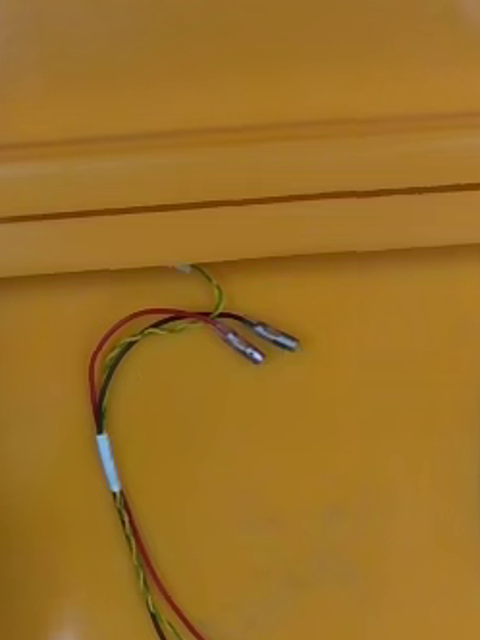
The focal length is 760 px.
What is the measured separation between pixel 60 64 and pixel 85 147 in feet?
0.108

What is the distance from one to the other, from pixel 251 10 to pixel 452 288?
0.121 metres

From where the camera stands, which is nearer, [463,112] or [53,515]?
[463,112]

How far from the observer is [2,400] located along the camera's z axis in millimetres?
297

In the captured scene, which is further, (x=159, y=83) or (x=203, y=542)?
(x=203, y=542)

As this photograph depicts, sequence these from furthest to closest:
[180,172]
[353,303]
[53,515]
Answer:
[53,515]
[353,303]
[180,172]

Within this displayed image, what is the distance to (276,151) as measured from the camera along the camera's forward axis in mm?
211

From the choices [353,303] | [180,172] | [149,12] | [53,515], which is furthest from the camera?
[53,515]

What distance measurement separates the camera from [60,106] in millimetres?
271

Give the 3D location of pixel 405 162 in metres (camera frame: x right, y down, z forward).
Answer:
(0.046, -0.044, 0.210)

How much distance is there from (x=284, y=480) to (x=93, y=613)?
0.099 metres

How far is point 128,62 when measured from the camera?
0.267 m

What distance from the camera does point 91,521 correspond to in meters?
0.307

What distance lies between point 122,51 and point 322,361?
0.131 m

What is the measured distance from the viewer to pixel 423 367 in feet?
0.947

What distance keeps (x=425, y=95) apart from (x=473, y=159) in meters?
0.066

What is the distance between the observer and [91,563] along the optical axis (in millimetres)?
312

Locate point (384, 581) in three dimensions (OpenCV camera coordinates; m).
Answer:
(0.060, 0.109, 0.310)

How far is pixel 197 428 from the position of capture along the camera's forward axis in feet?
0.974

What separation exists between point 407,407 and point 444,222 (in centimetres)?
10.1

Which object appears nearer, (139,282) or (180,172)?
(180,172)

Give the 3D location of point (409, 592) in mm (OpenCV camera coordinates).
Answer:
(71, 115, 310)

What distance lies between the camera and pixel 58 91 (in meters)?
0.270
